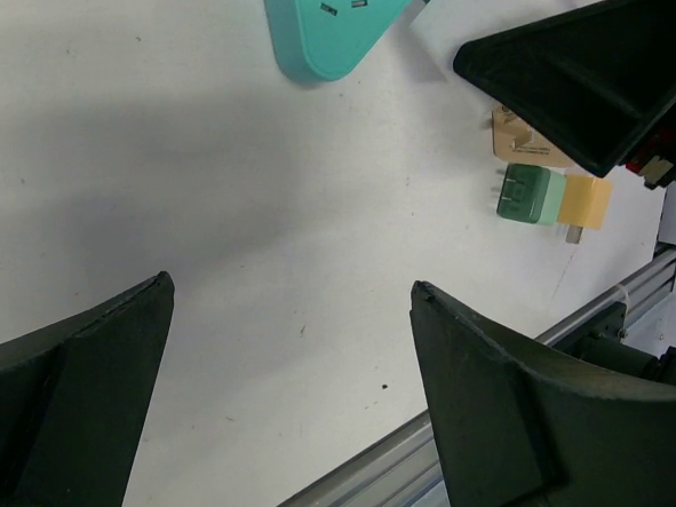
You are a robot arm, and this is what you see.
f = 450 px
Which way should the camera pan to bring the green plug to the middle of the frame: right or left?
right
Using a camera frame where z increases straight out from the lens, is the z value of the green plug larger than that of the teal power strip?
yes
Which fits the blank to make this true, farther from or closer to: 'the teal power strip is ___ the camera than the green plug'?
closer to
With a horizontal ruler's zero at the left edge of the photo, which has the larger reading, the green plug or the teal power strip?
the green plug
If a gradient fades the image to black at its bottom edge, which of the teal power strip or the green plug would be dimmed more?
the green plug
